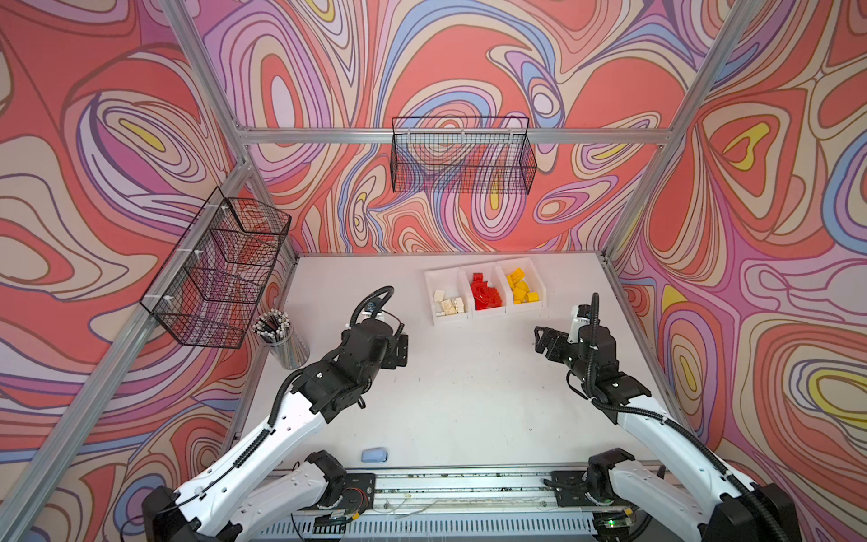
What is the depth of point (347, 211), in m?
1.15
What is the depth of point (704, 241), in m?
0.83
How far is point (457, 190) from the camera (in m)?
1.11
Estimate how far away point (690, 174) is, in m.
0.87
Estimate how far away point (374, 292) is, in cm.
53.3
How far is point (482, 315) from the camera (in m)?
1.03
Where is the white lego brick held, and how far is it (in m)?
(448, 306), 1.068 m
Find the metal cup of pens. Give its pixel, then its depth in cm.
(273, 327), 85.4 cm
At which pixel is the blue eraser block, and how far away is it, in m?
(368, 455), 0.783 m
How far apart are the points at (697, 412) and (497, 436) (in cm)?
53.4
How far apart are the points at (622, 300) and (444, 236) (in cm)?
67.2
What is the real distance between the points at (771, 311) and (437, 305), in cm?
79.0
